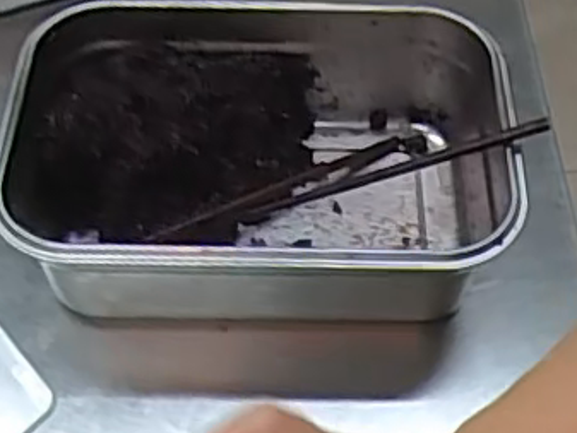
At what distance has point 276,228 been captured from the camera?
60.7cm

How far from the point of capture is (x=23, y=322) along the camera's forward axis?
56.8 centimetres

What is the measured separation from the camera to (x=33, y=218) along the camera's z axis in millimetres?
596

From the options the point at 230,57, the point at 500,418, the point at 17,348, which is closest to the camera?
the point at 500,418

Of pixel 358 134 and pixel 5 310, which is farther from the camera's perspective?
pixel 358 134

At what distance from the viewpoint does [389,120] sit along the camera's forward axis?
0.654m

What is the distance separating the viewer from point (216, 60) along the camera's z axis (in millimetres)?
616

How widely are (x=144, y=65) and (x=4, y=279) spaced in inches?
6.16

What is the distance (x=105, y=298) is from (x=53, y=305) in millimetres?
46

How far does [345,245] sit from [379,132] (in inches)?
3.96

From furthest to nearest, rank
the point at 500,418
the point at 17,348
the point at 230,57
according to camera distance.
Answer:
the point at 230,57
the point at 17,348
the point at 500,418

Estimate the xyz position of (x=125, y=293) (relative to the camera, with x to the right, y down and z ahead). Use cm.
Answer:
(-9.0, 4.3, 53.4)

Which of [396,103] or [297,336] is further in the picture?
[396,103]

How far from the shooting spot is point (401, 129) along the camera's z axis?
648 mm

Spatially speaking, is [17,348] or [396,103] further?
[396,103]

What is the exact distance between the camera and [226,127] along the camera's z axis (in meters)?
0.597

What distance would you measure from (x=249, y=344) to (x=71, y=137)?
16.0 cm

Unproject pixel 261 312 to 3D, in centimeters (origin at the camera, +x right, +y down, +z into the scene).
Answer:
(-1.6, 5.5, 55.1)

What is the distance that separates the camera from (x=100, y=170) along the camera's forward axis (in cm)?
57.5

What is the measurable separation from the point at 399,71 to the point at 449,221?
4.03 inches

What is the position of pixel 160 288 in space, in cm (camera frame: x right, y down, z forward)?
(-7.0, 3.9, 52.8)

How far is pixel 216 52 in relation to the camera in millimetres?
620

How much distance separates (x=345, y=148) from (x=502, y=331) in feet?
0.562
